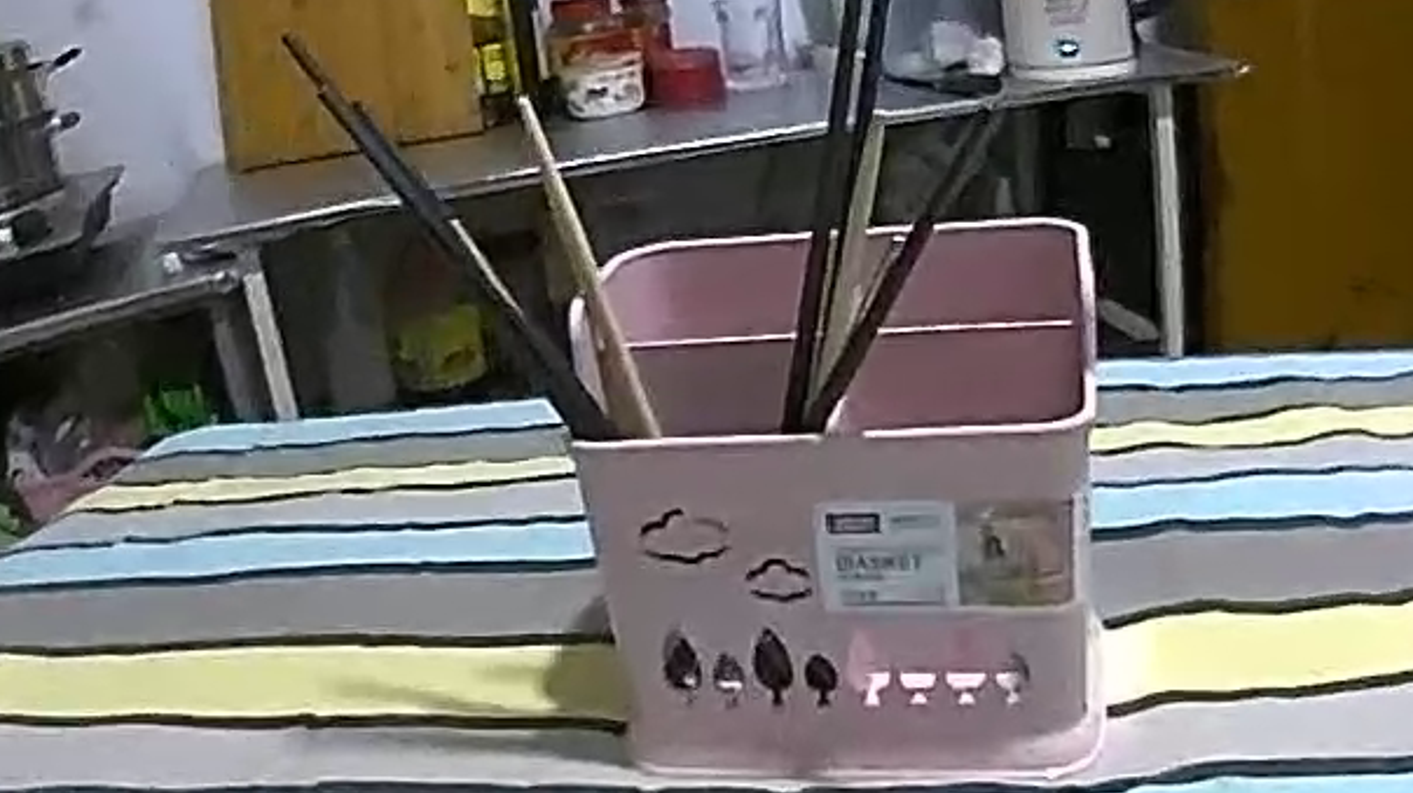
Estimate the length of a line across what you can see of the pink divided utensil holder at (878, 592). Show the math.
Actual size ≈ 14.0 cm
Opposite edges: (589, 508), (1089, 497)
Size in the image = √((1089 - 589)² + (508 - 497)²) = 500 px
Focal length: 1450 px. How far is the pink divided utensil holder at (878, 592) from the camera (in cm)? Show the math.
Depth = focal length × actual size / size in the image = 1450 × 14.0 / 500 = 40.6 cm
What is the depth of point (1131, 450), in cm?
60.6
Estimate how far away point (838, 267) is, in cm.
37.2
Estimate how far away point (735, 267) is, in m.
0.461
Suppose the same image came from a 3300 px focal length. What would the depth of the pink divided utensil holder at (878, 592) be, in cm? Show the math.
Depth = focal length × actual size / size in the image = 3300 × 14.0 / 500 = 92.4 cm
